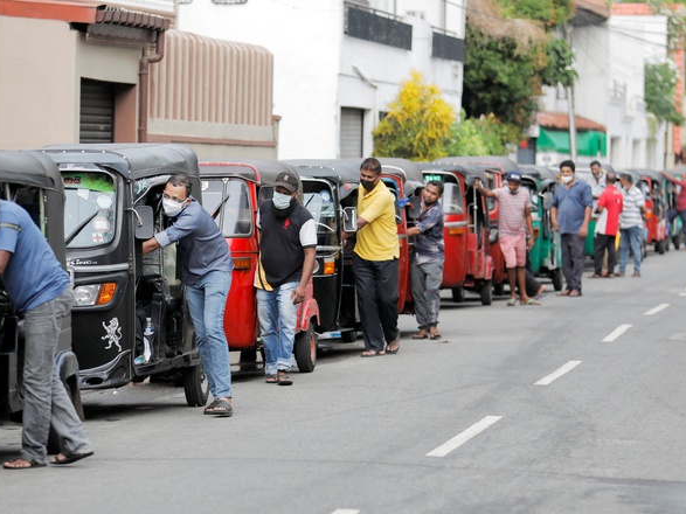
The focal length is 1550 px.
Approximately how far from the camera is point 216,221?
47.6ft

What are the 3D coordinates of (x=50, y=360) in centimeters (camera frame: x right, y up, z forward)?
(-183, -65, 973)

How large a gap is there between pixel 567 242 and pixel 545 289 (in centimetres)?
264

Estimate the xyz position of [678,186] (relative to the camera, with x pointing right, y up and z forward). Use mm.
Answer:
(8938, 1884, 41205)

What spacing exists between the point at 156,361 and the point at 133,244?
1039 mm

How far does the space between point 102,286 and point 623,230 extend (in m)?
19.8

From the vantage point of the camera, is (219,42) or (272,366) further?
(219,42)

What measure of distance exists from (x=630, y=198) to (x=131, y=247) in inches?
776

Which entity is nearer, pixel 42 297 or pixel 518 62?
pixel 42 297

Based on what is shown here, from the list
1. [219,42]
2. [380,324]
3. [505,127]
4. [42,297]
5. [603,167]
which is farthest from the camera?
[505,127]

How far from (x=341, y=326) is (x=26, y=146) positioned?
21.4 ft

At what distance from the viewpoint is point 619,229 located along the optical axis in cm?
3034

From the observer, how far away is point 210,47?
27.4 metres

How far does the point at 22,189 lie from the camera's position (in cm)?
1032

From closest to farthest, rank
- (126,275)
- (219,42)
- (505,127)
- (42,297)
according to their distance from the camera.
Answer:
(42,297) < (126,275) < (219,42) < (505,127)

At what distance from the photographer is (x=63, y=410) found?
9.84 metres

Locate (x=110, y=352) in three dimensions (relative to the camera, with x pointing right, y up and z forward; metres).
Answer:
(-1.76, -0.72, 11.71)

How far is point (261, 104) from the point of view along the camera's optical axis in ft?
96.8

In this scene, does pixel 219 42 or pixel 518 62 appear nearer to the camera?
pixel 219 42

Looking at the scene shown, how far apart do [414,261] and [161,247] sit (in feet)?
22.2

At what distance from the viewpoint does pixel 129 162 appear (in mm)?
12124

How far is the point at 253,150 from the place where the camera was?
1144 inches

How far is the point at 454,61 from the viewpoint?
4069 centimetres
